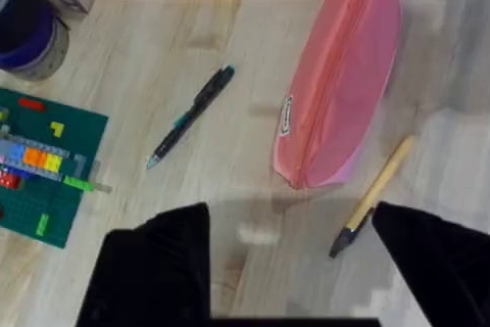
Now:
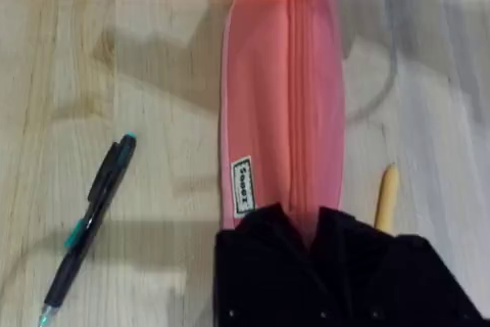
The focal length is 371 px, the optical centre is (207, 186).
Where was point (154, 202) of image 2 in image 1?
[233, 114]
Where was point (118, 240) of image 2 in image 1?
[205, 131]
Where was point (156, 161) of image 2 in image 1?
[243, 89]
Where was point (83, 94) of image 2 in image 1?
[211, 33]
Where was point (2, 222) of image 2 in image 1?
[143, 101]
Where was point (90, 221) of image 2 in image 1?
[192, 114]
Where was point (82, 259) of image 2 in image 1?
[181, 135]
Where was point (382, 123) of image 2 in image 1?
[418, 103]
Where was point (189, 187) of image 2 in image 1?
[258, 111]
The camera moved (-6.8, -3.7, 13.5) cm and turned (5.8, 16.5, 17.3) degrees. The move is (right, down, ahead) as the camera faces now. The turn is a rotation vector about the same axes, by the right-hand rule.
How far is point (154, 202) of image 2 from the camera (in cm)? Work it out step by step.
Match in image 1: (233, 114)
Lens distortion: small
With the camera's turn undone = (233, 114) rotated by (-5.8, -16.5, -17.3) degrees = (109, 162)
Shift in x = 109 - 154 = -45 px
Pixels from centre = 109 - 207 = -98 px
Depth = (focal length * move right - pixels from centre * move ahead) / shift = (371 * (-6.8) - (-98) * 13.5) / (-45) = (-2522.8 - (-1323)) / (-45) = -1199.8 / (-45) = 26.7 cm
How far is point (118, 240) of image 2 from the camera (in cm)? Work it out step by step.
Match in image 1: (205, 131)
Lens distortion: small
With the camera's turn undone = (205, 131) rotated by (-5.8, -16.5, -17.3) degrees = (86, 187)
Shift in y = 187 - 240 = -53 px
Pixels from centre = 187 - 186 = 1 px
Depth = (focal length * move down - pixels from centre * move ahead) / shift = (371 * (-3.7) - 1 * 13.5) / (-53) = (-1372.7 - 13.5) / (-53) = -1386.2 / (-53) = 26.2 cm
